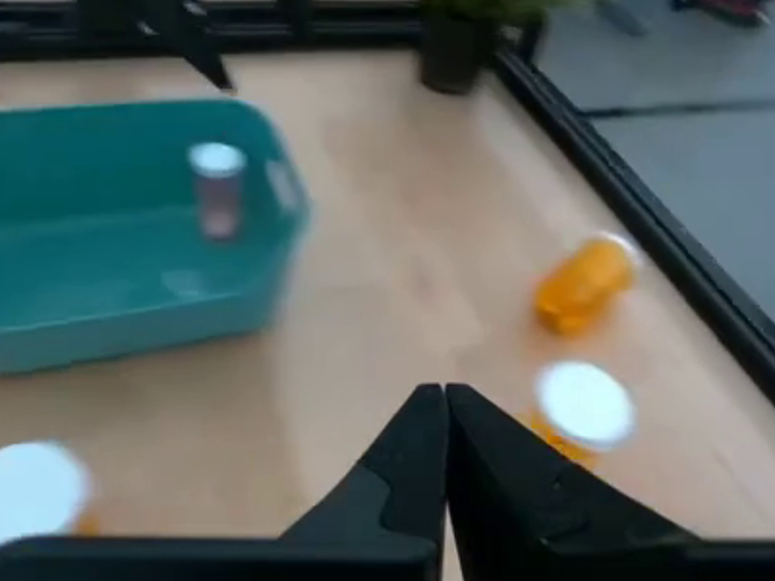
To center on the teal bin at (39, 248), the arm must translate left.
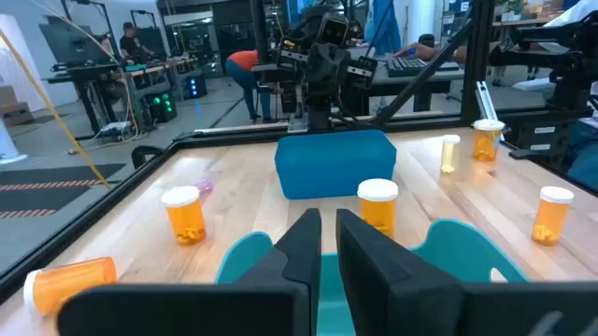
To center on the white round cap at (179, 196), the arm must translate left.
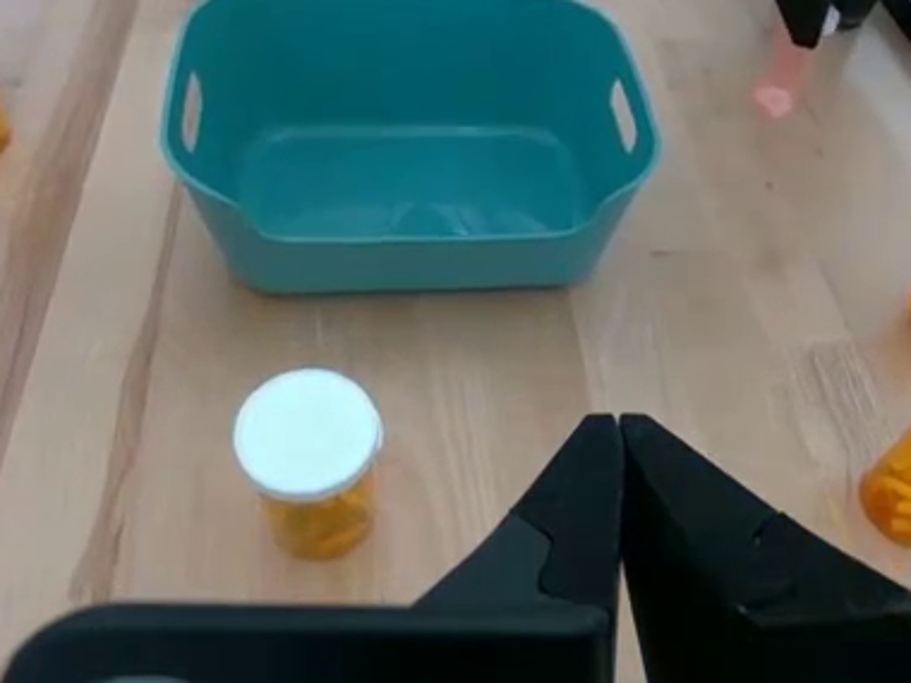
To center on the small medicine bottle at (308, 418), the arm must translate left.
